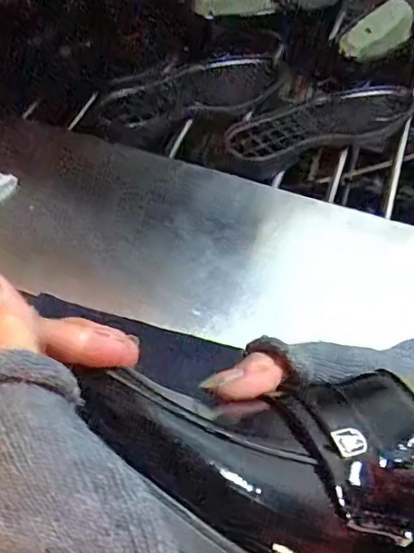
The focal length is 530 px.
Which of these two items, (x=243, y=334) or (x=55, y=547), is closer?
(x=55, y=547)

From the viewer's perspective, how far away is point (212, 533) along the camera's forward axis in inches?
6.44

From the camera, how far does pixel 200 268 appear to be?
517 millimetres

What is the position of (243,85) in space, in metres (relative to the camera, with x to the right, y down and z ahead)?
(0.049, -0.262, 0.778)

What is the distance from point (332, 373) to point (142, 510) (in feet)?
0.420

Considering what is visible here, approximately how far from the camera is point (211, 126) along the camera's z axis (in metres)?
0.714

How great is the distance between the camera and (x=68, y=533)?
0.132 meters

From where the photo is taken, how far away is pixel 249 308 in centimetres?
50.6

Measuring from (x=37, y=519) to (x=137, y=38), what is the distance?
713mm

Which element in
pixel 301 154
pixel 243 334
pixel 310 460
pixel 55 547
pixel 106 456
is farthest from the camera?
pixel 301 154

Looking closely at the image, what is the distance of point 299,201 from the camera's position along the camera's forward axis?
1.904ft

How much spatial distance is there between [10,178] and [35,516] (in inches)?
18.54

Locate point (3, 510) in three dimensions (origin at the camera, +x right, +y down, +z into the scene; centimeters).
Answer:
(-5.5, 6.3, 13.3)

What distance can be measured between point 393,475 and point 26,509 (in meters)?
0.140

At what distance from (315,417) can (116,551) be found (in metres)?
0.101

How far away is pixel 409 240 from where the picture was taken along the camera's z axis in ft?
1.861

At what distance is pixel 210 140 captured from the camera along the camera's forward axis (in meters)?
0.731

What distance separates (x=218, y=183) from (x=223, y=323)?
0.552 feet

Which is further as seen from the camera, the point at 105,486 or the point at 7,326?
the point at 7,326

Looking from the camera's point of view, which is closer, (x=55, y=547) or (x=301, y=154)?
(x=55, y=547)

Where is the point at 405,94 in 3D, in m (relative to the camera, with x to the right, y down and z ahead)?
(0.255, -0.233, 0.743)

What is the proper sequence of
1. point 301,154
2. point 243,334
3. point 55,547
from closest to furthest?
point 55,547, point 243,334, point 301,154

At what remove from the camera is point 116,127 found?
65.2 centimetres
